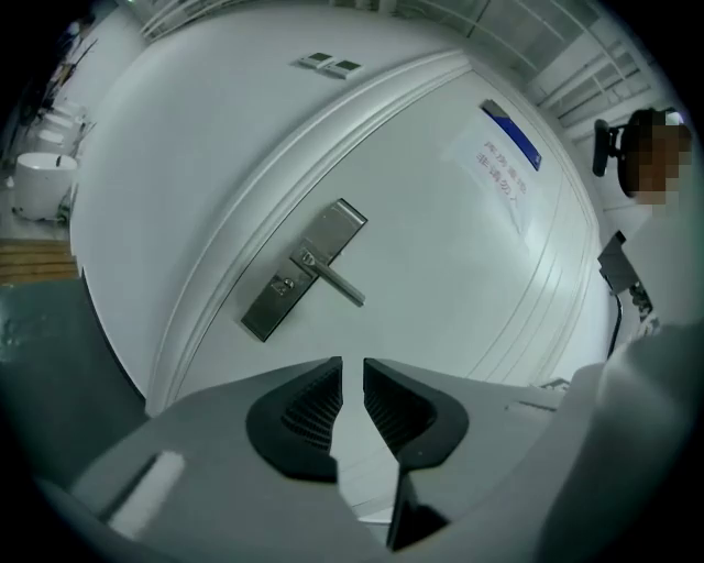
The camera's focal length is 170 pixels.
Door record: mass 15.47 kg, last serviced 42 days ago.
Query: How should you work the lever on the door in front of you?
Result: Grip it and turn it gently
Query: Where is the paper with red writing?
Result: On the white door
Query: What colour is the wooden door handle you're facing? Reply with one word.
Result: Silver; it's metal
Query: How far apart, point to point, are the keyhole at (282,287) and the lock plate at (303,268)? [centimeters] Return JSON.
Result: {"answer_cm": 4.7}
Query: At what distance from the camera does the keyhole at (282,287) appear? [centimeters] Return JSON.
Result: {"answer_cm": 26.1}
Query: What's the z-distance of the lock plate at (303,268) from the camera? [centimeters] Return JSON.
Result: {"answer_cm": 26.1}
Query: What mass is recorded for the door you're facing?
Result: The door's recorded mass is 15.47 kg.
